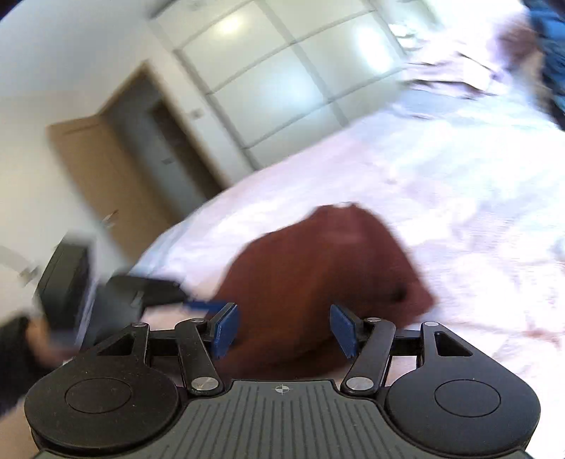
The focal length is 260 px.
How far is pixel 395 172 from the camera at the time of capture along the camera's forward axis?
0.491 meters

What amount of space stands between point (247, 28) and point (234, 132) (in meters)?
0.952

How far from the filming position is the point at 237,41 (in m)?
1.678

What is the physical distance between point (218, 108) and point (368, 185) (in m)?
1.960

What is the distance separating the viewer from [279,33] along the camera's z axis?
1.610 metres

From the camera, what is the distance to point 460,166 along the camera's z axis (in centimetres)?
34.4

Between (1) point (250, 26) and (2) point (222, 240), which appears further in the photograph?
(1) point (250, 26)

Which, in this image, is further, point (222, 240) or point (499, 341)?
point (222, 240)

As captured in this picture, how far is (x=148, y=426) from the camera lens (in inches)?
1.55

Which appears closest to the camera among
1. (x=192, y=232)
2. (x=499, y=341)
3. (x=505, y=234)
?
(x=499, y=341)

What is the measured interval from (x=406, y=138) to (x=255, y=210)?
1.712 ft

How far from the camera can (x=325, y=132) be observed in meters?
2.019

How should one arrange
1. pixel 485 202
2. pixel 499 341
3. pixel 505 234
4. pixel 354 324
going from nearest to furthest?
1. pixel 354 324
2. pixel 499 341
3. pixel 505 234
4. pixel 485 202

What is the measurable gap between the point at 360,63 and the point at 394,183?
1.804 metres

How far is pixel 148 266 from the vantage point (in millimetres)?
971

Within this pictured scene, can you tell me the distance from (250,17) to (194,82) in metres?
0.757

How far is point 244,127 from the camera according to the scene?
2.080m

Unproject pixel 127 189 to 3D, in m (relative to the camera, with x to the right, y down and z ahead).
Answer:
(-1.549, -0.518, 2.231)

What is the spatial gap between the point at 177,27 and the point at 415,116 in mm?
2229

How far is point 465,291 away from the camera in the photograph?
7.22 inches

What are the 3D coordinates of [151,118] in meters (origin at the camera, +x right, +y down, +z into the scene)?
(-1.751, -1.629, 2.858)

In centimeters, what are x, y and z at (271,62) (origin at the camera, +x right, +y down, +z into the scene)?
(-10.8, -144.4, 175.6)

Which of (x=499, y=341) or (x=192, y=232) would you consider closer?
(x=499, y=341)
